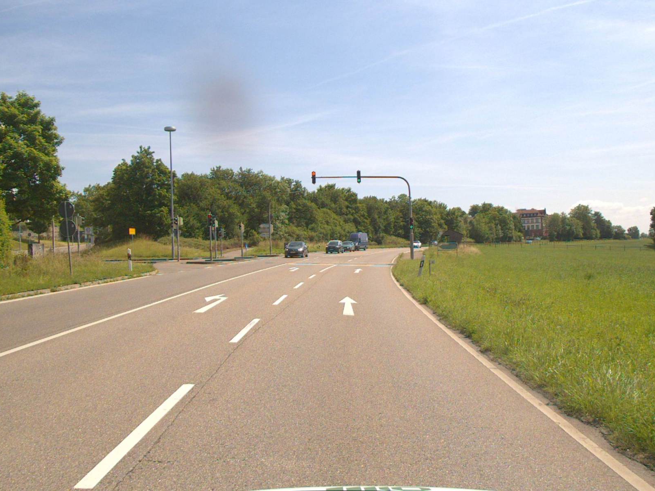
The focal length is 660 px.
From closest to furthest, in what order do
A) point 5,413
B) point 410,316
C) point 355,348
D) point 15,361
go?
1. point 5,413
2. point 15,361
3. point 355,348
4. point 410,316

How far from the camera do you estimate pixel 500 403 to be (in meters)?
6.56

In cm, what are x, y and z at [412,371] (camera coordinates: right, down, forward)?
(104, 146, 802)

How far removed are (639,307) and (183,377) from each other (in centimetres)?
1050

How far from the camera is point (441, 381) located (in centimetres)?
752

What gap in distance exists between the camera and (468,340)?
1075 centimetres

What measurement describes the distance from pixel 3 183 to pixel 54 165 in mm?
2777

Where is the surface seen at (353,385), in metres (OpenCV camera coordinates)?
(0.29, 1.46, 7.21)

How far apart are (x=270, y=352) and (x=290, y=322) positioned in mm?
3325

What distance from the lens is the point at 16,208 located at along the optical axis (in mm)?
38426

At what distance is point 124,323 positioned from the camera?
1224cm

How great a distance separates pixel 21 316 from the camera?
13909mm

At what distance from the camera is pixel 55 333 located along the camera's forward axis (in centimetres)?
1108

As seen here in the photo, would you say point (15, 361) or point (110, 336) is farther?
point (110, 336)

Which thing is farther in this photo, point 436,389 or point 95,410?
point 436,389

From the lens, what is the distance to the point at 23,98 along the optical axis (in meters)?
39.4

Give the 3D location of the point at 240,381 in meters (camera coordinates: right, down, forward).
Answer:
(-0.97, 1.44, 7.40)

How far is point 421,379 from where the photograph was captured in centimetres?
754

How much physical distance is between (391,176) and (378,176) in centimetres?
93

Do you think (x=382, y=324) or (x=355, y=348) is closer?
(x=355, y=348)

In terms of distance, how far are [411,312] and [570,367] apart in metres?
8.22

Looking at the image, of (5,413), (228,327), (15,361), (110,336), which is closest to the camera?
(5,413)

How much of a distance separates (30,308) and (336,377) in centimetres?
1027
